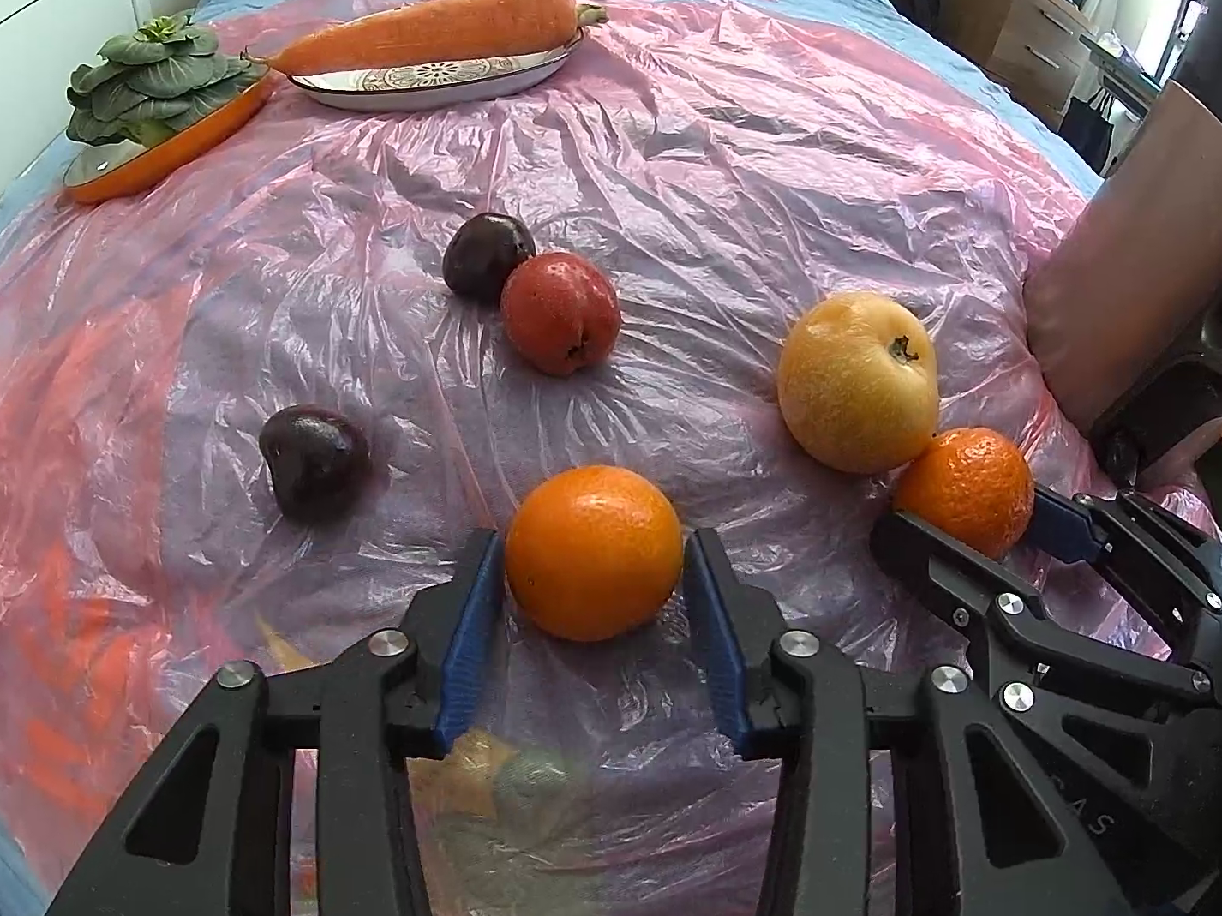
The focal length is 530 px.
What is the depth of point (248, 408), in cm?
12.5
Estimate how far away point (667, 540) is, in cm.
10.3
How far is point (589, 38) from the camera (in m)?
0.28
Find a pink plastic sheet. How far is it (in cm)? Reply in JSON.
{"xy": [759, 173], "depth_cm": 19.3}
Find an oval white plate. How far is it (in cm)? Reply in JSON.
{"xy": [434, 85], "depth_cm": 22.1}
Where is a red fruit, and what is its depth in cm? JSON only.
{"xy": [560, 312], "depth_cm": 13.1}
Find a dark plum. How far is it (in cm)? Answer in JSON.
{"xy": [487, 256], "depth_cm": 14.7}
